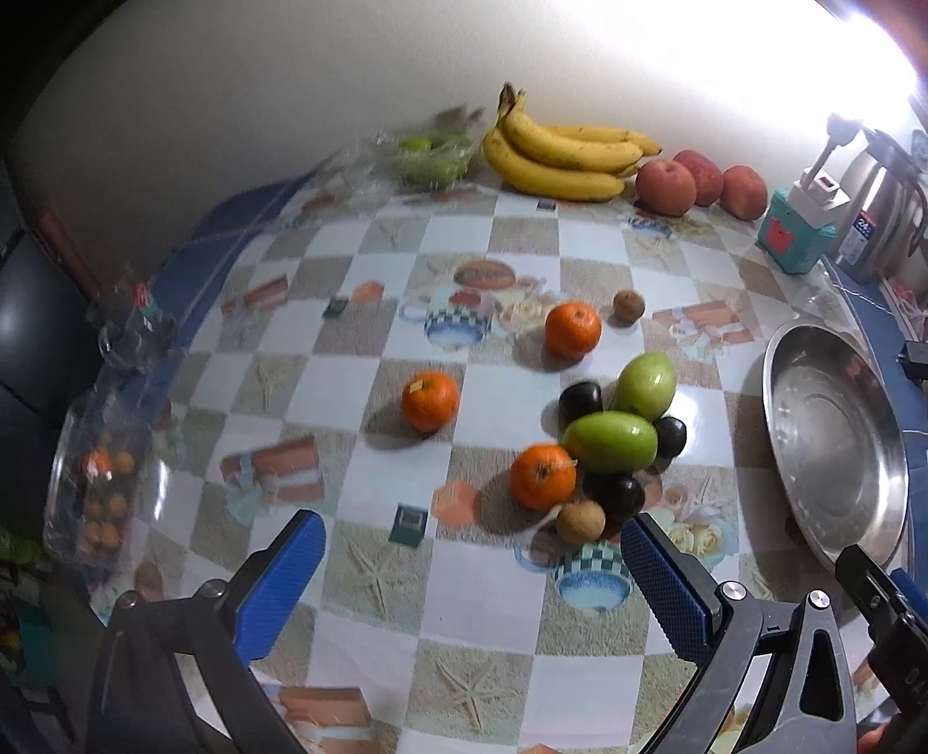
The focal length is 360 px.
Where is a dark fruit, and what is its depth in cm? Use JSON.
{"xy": [581, 399], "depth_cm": 21.1}
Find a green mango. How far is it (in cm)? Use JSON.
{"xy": [610, 441], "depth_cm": 18.6}
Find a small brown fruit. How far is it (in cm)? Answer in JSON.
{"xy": [581, 522], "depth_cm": 17.5}
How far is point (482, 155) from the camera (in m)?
0.35
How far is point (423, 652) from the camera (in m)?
0.17
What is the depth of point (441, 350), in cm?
26.1
